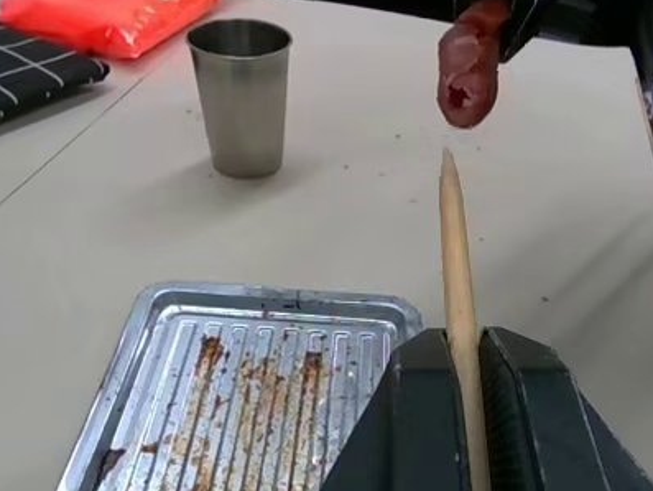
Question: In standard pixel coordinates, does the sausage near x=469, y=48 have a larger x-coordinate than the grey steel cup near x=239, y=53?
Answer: Yes.

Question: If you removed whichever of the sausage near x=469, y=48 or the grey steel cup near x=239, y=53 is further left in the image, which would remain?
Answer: The sausage.

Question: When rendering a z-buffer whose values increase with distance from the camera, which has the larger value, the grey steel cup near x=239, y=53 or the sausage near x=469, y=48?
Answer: The grey steel cup.

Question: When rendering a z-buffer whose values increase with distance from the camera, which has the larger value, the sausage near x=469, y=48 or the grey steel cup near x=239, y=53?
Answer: The grey steel cup.

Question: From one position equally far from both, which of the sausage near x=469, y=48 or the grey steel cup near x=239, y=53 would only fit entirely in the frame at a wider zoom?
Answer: The grey steel cup.

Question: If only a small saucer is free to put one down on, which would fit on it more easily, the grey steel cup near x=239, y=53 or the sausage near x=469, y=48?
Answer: The sausage.

